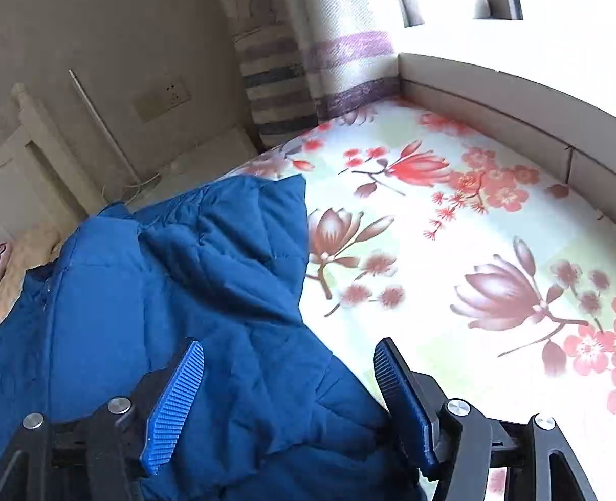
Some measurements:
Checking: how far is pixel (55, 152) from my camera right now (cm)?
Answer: Approximately 73.6 cm.
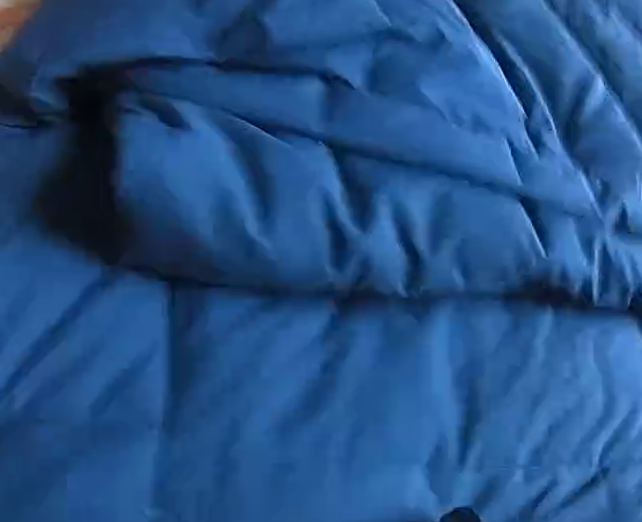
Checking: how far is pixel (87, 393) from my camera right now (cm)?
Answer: Approximately 11.1 cm.
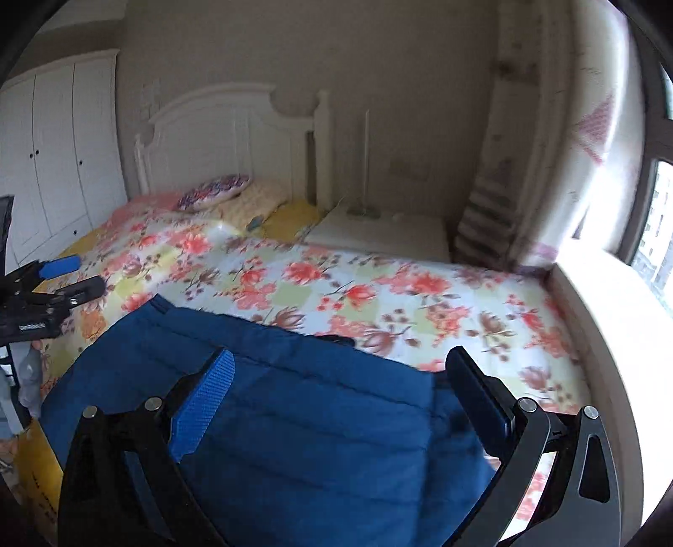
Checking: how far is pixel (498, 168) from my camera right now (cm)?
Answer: Approximately 67.8 cm.
